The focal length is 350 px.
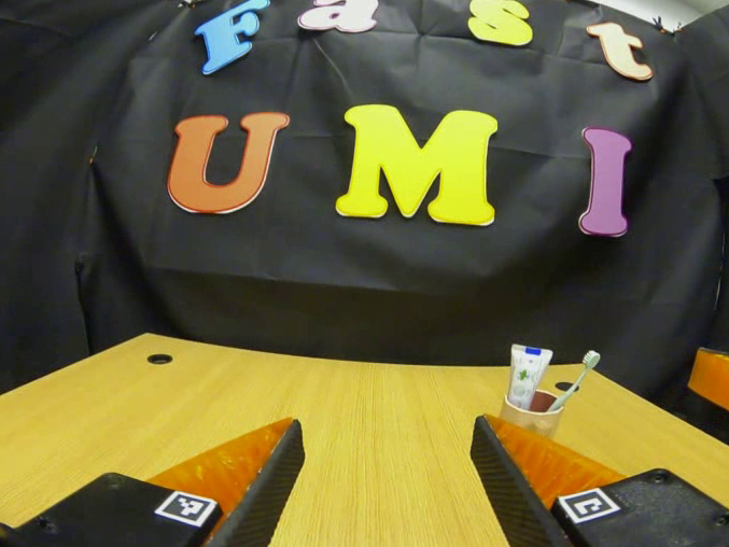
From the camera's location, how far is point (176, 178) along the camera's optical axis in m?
0.832

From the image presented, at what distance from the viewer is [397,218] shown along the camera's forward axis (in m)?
0.783

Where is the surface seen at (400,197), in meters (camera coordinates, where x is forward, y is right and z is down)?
(0.767, 0.080, -0.198)

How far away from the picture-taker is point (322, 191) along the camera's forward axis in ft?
2.644

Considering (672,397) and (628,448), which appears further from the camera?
(672,397)

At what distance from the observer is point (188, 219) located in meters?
0.832

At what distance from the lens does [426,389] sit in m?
0.680

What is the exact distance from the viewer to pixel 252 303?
2.729ft

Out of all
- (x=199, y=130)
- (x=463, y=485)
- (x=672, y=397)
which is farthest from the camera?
(x=199, y=130)

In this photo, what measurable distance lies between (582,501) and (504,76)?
98.9 cm

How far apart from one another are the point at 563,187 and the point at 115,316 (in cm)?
131.2

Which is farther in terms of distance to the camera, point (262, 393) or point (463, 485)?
point (262, 393)

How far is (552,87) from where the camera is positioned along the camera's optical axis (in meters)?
0.720

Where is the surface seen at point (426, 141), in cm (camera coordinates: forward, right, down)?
(76.1, 14.5, -36.0)

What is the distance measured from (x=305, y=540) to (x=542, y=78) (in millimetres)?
1188

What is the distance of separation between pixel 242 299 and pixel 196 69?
2.782 ft

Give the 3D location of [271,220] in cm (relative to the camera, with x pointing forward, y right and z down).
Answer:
(81.8, -22.9, -14.9)

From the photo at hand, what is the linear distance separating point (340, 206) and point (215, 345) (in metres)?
0.532

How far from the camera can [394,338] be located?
0.813 metres

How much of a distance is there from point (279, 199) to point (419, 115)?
416 mm

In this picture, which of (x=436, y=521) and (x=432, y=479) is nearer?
(x=436, y=521)

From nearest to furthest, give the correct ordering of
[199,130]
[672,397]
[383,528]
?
[383,528]
[672,397]
[199,130]

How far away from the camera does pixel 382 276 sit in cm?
79.8
